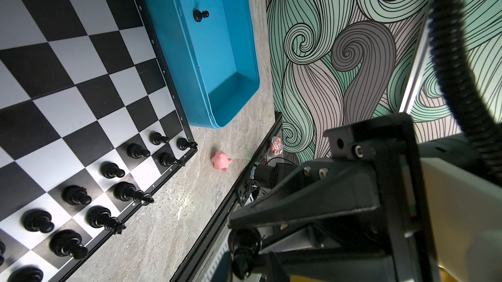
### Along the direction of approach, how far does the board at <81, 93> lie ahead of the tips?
About 11.8 cm

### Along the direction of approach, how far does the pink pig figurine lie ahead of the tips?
About 27.5 cm

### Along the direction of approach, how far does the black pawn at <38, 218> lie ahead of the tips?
About 5.4 cm

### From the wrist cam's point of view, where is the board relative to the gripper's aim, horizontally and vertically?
15.2 cm left; 5.6 cm up

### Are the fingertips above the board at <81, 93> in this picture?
No

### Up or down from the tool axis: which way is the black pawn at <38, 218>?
Down

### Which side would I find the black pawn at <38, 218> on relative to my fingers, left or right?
Left

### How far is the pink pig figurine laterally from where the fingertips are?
5.4 cm left

